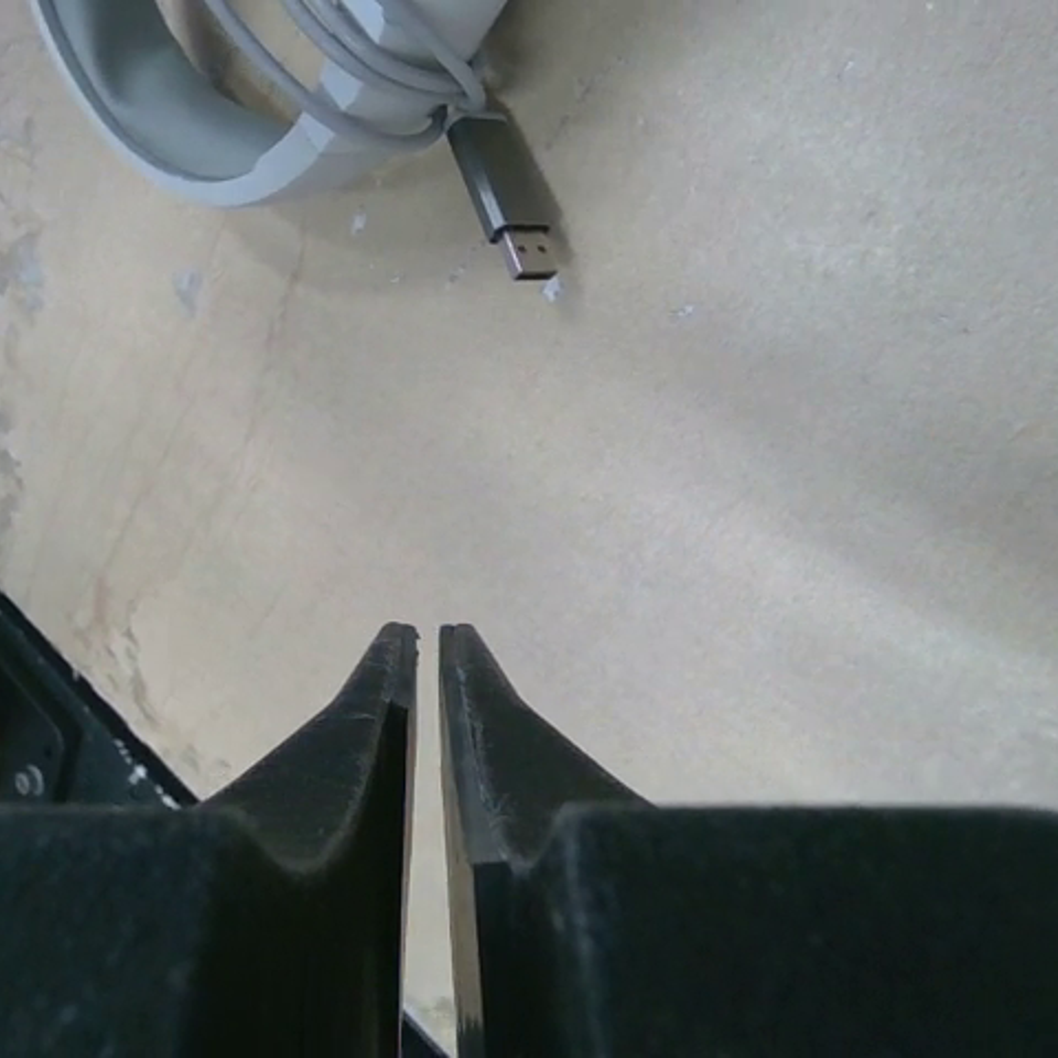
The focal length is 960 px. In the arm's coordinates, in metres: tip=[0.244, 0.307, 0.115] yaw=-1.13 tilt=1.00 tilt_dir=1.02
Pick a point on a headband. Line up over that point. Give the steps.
Headband: pixel (175, 135)
Where the gripper would land: (713, 572)
Error right in the image ≈ -0.149 m
Error up in the image ≈ 0.119 m
Image right, in the arm's axes = (cos(yaw), sin(yaw)) = (cos(-1.13), sin(-1.13)) = (0.427, -0.904)
Image up, in the arm's axes = (-sin(yaw), cos(yaw)) = (0.904, 0.427)
Move = error right × image right + error up × image up = -0.149 × (0.427, -0.904) + 0.119 × (0.904, 0.427) = (0.044, 0.186) m
Target = tip + move = (0.244, 0.307) + (0.044, 0.186) = (0.288, 0.493) m
Distance to move = √(0.044² + 0.186²) = 0.191 m
Lined up before moving (within 0.02 m)? 0.191 ≥ 0.02, so no
